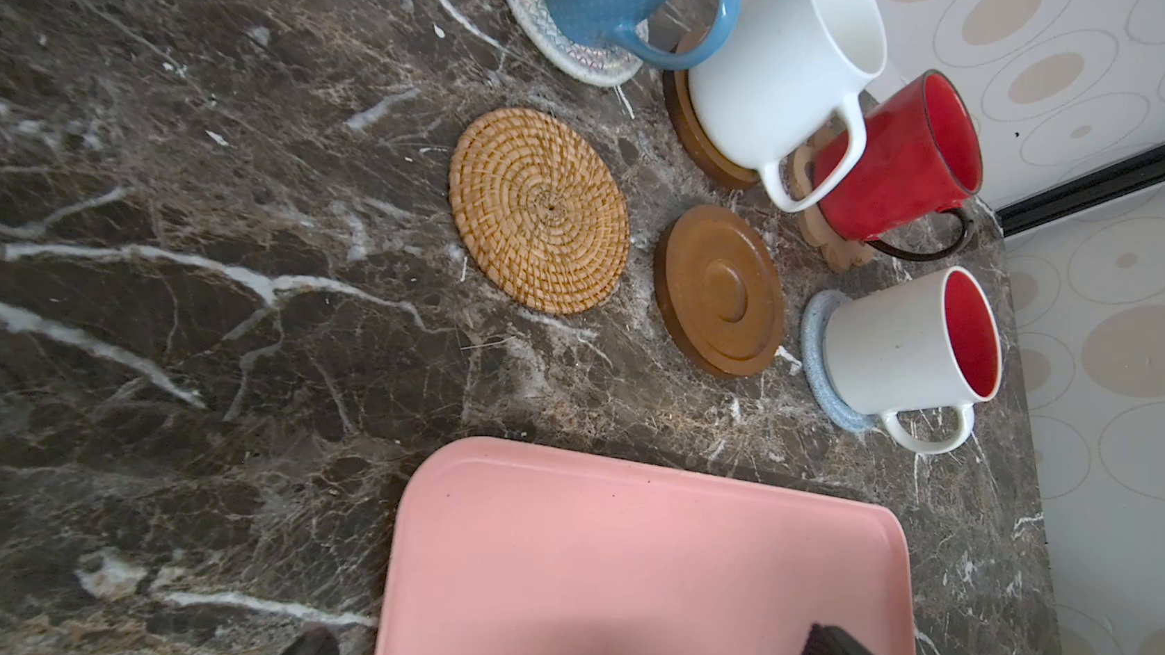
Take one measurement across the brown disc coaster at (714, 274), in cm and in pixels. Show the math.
Real size: about 10.7 cm
Opposite edges: (707, 205), (730, 376)
Apparent size = sqrt((730 - 707)^2 + (376 - 205)^2) = 173 px
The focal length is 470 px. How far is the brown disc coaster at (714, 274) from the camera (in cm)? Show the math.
Distance = focal length * real size / apparent size = 470 * 10.7 / 173 = 29.1 cm
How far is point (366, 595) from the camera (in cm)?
18.4
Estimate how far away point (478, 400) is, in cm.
22.0
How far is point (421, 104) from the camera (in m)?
0.23
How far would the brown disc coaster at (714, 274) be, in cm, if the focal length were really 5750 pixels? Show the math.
Distance = focal length * real size / apparent size = 5750 * 10.7 / 173 = 355.6 cm
